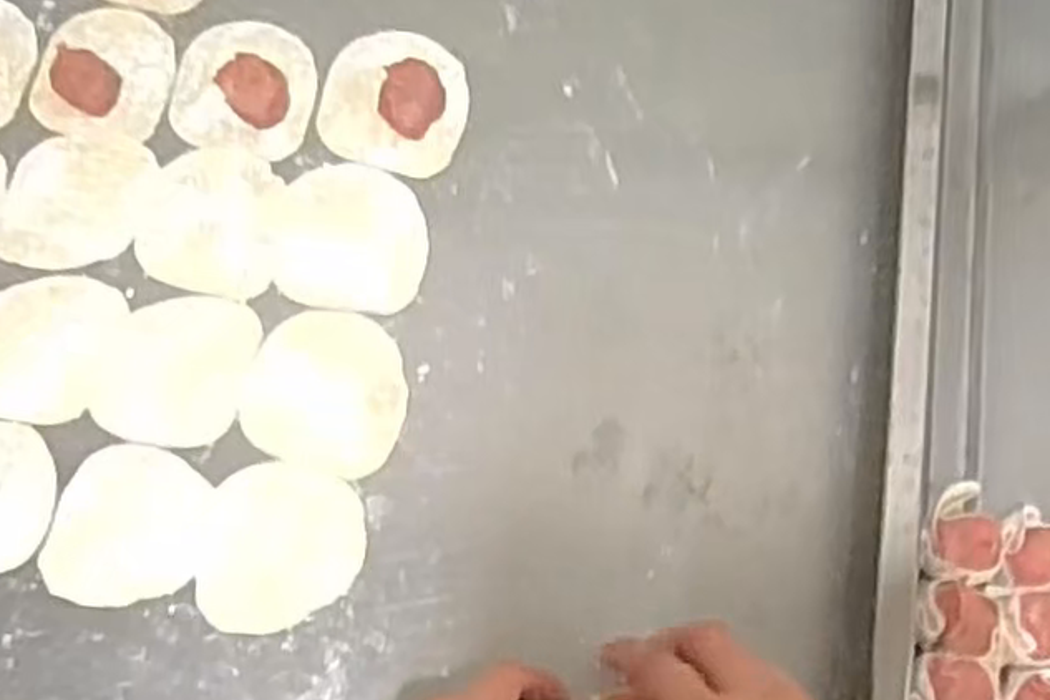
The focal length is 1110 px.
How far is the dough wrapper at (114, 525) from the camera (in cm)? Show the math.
Edges: (49, 526), (203, 525)
True size ≈ 7.1 cm
Size in the image = √((203 - 49)² + (526 - 525)²) = 154 px
Distance from the camera = focal length · true size / size in the image = 1110 · 7.1 / 154 = 51.2 cm
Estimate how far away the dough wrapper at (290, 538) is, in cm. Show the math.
Edges: (270, 460), (270, 635)
True size ≈ 7.8 cm
Size in the image = 635 - 460 = 175 px
Distance from the camera = focal length · true size / size in the image = 1110 · 7.8 / 175 = 49.5 cm
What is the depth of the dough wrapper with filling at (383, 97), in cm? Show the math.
Edges: (318, 105), (470, 105)
True size ≈ 7.8 cm
Size in the image = 470 - 318 = 152 px
Distance from the camera = focal length · true size / size in the image = 1110 · 7.8 / 152 = 57.0 cm
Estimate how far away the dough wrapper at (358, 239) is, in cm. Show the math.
Edges: (269, 238), (429, 238)
True size ≈ 8.0 cm
Size in the image = 429 - 269 = 160 px
Distance from the camera = focal length · true size / size in the image = 1110 · 8.0 / 160 = 55.5 cm
